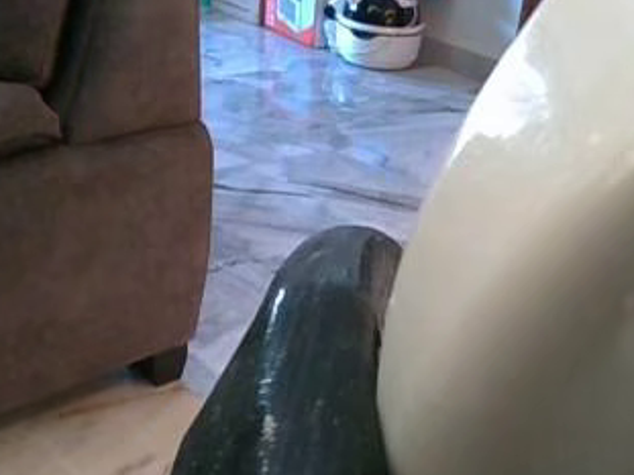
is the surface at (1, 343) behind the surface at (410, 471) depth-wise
yes

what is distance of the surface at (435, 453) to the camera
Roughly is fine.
56 mm

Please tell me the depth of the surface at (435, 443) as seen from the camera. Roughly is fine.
56 mm

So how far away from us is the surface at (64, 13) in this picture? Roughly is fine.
976 mm

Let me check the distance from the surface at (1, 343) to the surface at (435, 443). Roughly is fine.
1050 mm

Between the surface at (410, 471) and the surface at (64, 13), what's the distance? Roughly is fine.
1002 mm

